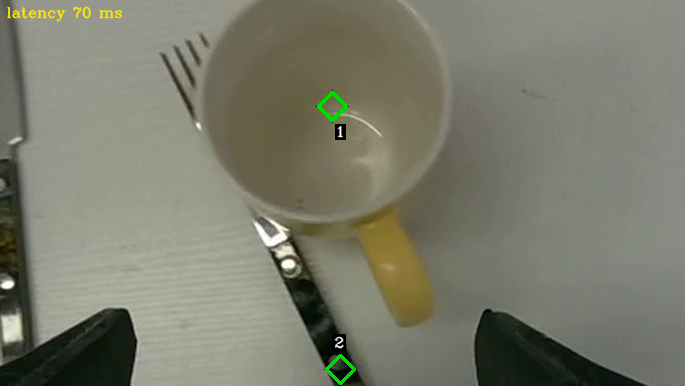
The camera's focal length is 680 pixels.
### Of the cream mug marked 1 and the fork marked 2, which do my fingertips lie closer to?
fork

